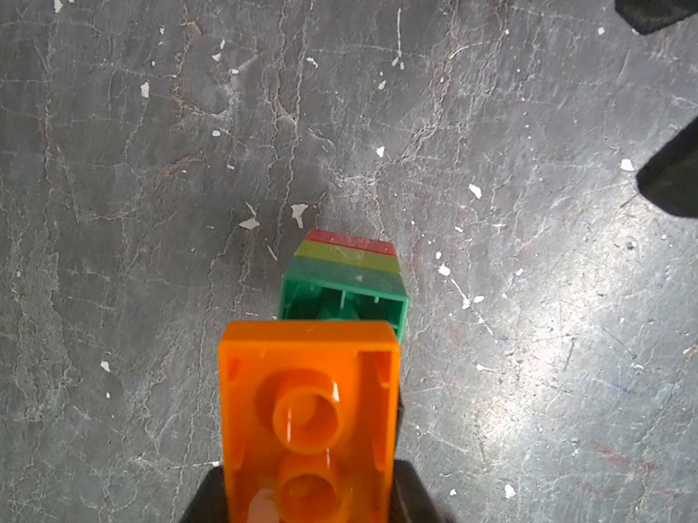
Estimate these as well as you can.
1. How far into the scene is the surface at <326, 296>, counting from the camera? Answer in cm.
About 11.6 cm from the camera.
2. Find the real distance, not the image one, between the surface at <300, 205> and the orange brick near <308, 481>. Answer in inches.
The distance is about 5.4 in.
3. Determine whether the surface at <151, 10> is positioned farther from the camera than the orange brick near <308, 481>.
yes
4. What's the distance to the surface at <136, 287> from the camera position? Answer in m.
Looks like 0.220 m.
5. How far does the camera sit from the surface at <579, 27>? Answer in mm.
I'd say 187 mm.
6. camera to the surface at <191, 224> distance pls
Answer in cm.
The surface at <191, 224> sits about 21.1 cm away.
